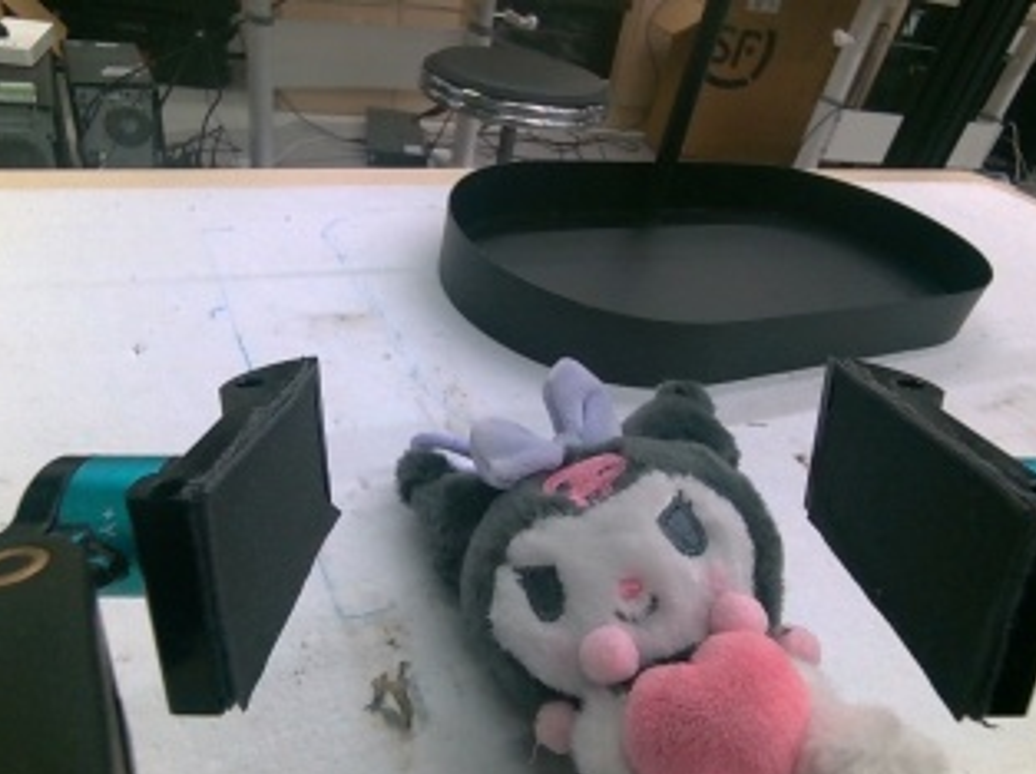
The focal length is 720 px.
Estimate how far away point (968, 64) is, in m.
1.226
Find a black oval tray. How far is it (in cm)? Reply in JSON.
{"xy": [700, 272], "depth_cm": 36.5}
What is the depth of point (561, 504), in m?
0.138
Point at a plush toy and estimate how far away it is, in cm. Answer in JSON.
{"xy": [600, 527], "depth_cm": 13.1}
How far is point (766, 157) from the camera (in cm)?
249.7
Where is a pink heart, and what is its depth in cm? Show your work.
Pixel: (719, 706)
Endpoints: (627, 711), (805, 711)
Size in the image = 805 - 627 = 178 px
Physical size ≈ 2.6 cm
Distance from the camera = focal length × physical size / size in the image = 720 × 2.6 / 178 = 10.5 cm
